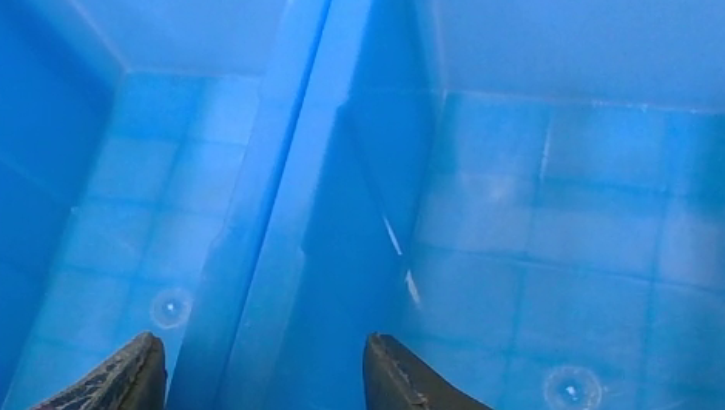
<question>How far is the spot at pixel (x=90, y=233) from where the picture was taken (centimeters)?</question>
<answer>28.4 centimeters</answer>
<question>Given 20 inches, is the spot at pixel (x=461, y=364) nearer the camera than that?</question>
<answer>yes</answer>
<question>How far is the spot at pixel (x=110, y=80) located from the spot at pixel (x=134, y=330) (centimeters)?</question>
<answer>12.0 centimeters</answer>
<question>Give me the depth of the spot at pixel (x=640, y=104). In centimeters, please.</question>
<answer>26.2 centimeters</answer>
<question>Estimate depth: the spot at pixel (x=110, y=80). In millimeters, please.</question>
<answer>305 millimeters</answer>
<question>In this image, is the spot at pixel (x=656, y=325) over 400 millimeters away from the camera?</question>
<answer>no</answer>
